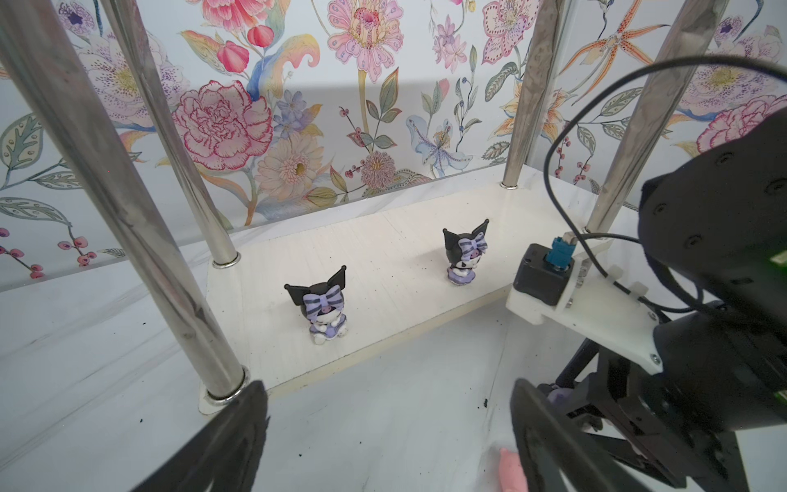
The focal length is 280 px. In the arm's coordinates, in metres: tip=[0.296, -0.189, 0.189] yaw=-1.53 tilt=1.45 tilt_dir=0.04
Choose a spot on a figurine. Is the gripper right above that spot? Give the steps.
Figurine: at (321, 299)
Where the gripper would land: below the image
Offset right in the image ~ -0.052 m
Offset up in the image ~ 0.109 m
Image right, in the arm's axes = (cos(yaw), sin(yaw)) = (cos(-1.53), sin(-1.53)) = (0.041, -0.999)
Image up, in the arm's axes = (-sin(yaw), cos(yaw)) = (0.999, 0.041)
Move = offset right * image right + offset up * image up = -0.052 * (0.041, -0.999) + 0.109 * (0.999, 0.041) = (0.107, 0.056) m
Goal = tip + move = (0.296, -0.189) + (0.107, 0.056) = (0.403, -0.133) m
Distance to move = sqrt(0.107**2 + 0.056**2) = 0.121 m
Lined up (within 0.02 m)? 0.121 >= 0.02, so no
